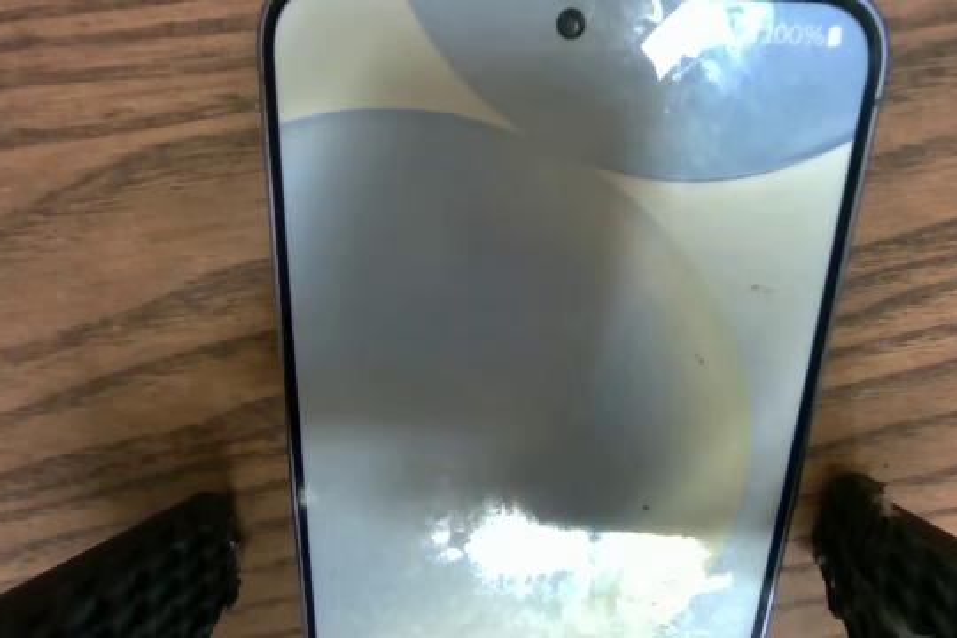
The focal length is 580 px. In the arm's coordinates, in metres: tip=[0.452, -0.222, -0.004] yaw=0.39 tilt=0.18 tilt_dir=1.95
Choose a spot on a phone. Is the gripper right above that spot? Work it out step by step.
Phone: pixel (562, 303)
Spot straight below the gripper: (506, 523)
Error right in the image ≈ 0.007 m
Error up in the image ≈ 0.039 m
Image right, in the arm's axes = (cos(yaw), sin(yaw)) = (cos(0.39), sin(0.39)) = (0.925, 0.380)
Image up, in the arm's axes = (-sin(yaw), cos(yaw)) = (-0.380, 0.925)
Move = error right × image right + error up × image up = 0.007 × (0.925, 0.380) + 0.039 × (-0.380, 0.925) = (-0.008, 0.039) m
Target = tip + move = (0.452, -0.222) + (-0.008, 0.039) = (0.444, -0.183) m
Distance to move = √((-0.008)² + 0.039²) = 0.040 m
Lined up (within 0.02 m)? 0.040 ≥ 0.02, so no
